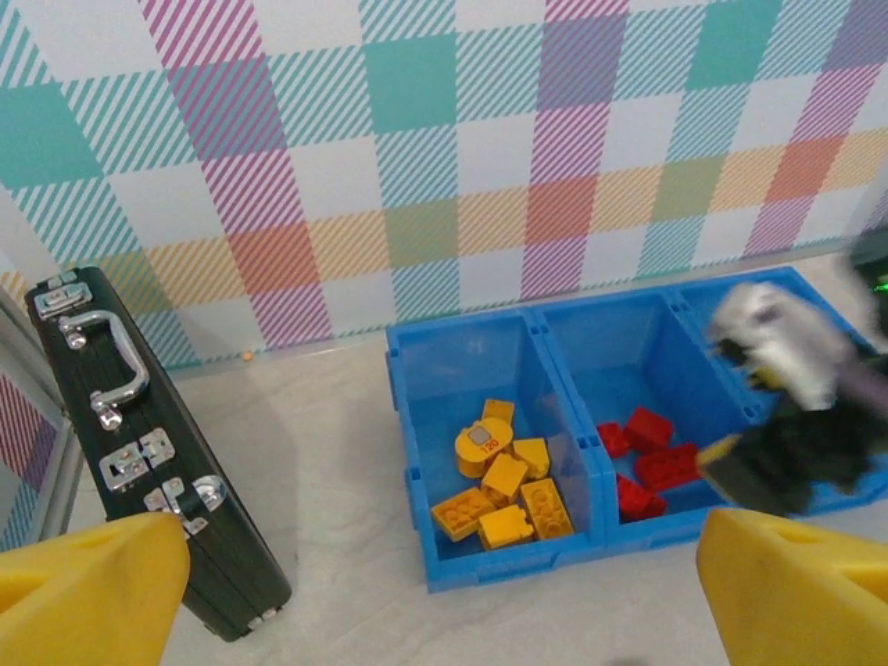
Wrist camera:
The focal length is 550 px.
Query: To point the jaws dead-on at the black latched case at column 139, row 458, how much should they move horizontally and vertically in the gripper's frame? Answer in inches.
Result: left by 7.3 in; down by 5.7 in
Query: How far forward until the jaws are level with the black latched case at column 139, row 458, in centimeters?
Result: ~20.1 cm
